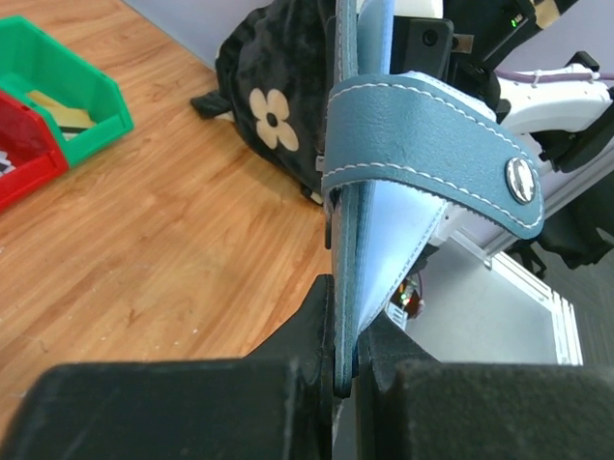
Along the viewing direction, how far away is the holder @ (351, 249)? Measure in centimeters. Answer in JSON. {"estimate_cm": 9.5}
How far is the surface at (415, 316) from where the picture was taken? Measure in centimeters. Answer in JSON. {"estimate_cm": 70.4}
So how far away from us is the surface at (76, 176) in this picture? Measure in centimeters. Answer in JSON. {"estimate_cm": 56.6}
